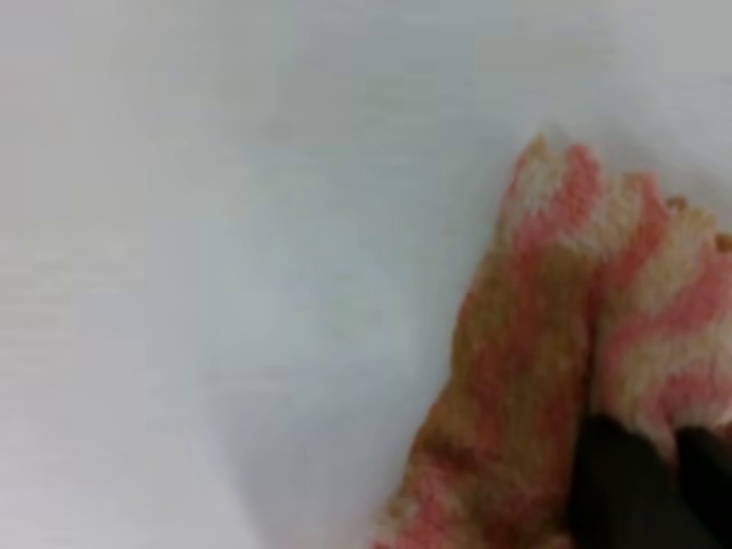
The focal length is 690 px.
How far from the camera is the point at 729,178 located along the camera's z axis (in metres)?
0.123
